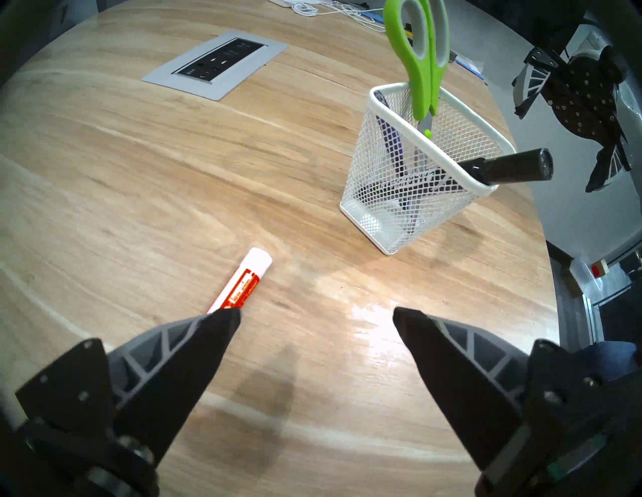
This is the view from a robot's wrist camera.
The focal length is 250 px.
range delta the spot at (233,131) minus the spot at (274,461): 12.4 centimetres
the white marker located at (243,285) depth estimate: 15.7 centimetres
farther of the spot at (242,297) and the spot at (488,300): the spot at (488,300)
the spot at (303,99) or the spot at (326,267) in front: the spot at (326,267)
camera-to-spot at (123,294) distance: 14.9 centimetres
the spot at (303,99) ↔ the white marker located at (243,285) distance: 27.7 centimetres
the spot at (242,297) → the spot at (123,294) length: 8.4 centimetres
true distance the spot at (274,461) to the spot at (488,300): 23.4 centimetres
